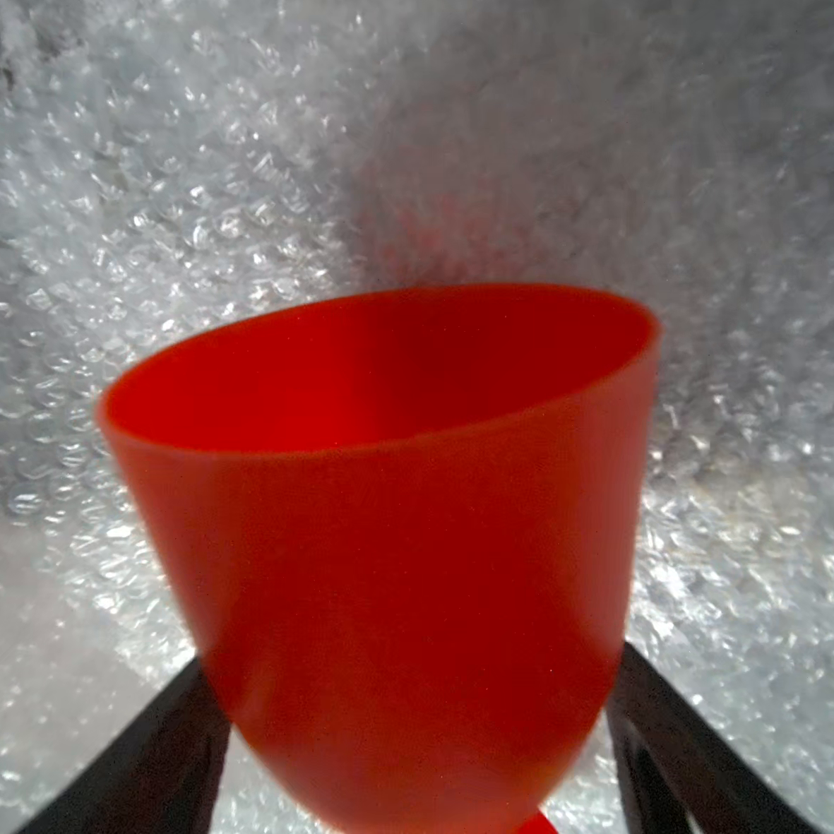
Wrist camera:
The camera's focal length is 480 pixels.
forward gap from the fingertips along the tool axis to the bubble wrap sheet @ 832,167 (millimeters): 41
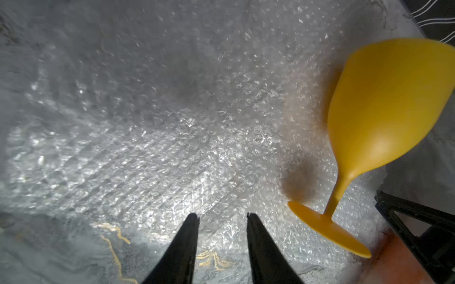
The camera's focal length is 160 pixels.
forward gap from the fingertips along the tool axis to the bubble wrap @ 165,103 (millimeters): 68
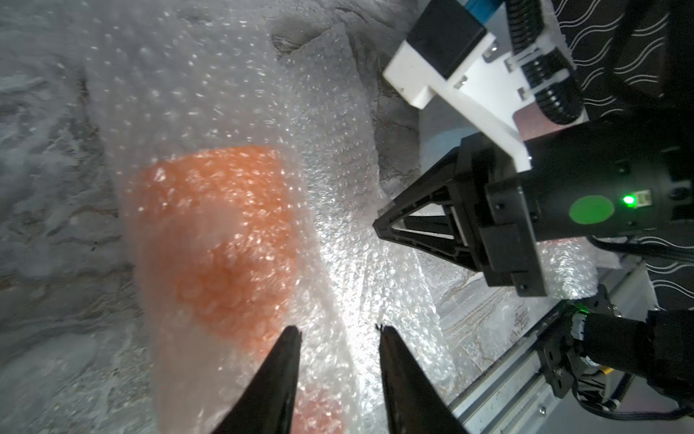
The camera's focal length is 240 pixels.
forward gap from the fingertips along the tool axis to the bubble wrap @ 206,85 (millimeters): 159
